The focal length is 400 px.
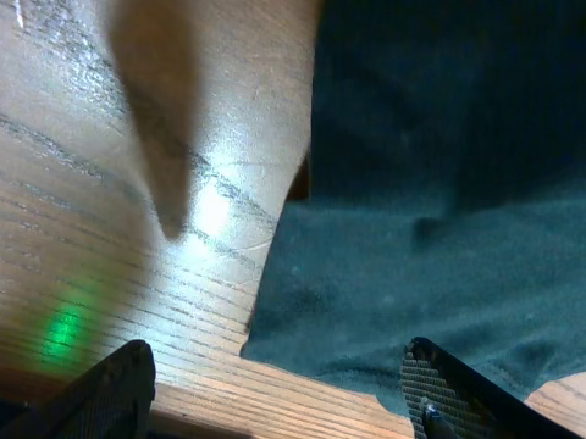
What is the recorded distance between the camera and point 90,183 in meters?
0.09

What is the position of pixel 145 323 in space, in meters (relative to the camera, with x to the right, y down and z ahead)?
(-0.048, 0.034, 0.127)

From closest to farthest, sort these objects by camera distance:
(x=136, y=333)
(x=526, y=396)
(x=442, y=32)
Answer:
(x=442, y=32) → (x=136, y=333) → (x=526, y=396)

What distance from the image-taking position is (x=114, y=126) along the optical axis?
0.273 ft

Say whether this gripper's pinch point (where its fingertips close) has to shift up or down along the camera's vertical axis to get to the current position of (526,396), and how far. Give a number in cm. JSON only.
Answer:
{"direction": "down", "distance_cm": 4.1}

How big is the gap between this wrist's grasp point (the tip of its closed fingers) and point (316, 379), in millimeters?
69

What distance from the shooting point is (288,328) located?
13.0 centimetres

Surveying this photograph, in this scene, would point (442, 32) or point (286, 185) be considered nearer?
point (442, 32)

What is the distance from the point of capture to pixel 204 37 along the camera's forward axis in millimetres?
74

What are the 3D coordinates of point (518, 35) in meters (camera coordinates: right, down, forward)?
(0.044, -0.036, 0.078)

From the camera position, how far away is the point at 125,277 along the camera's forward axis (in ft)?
0.37

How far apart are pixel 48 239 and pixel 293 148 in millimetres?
69

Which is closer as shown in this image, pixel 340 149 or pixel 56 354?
pixel 340 149

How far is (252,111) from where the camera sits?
0.08m

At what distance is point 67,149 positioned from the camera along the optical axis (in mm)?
86

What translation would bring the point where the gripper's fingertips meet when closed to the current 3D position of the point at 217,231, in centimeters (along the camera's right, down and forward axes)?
(-1.5, -3.1, 0.9)

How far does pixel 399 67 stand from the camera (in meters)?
0.08

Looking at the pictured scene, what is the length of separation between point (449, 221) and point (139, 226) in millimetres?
81

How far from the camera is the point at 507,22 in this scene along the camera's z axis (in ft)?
0.25

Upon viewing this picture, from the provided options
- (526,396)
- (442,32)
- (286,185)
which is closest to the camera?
(442,32)

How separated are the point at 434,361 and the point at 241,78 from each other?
70 millimetres

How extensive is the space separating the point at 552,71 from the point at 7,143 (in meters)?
0.12

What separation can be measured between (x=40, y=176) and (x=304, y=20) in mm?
68

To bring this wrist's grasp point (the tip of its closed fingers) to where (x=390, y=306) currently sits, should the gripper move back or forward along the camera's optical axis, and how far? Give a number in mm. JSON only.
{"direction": "forward", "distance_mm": 32}

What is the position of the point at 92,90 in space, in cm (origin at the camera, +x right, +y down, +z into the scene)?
(-4.1, -2.6, 7.8)

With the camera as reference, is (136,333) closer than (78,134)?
No

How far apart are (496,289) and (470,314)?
12 millimetres
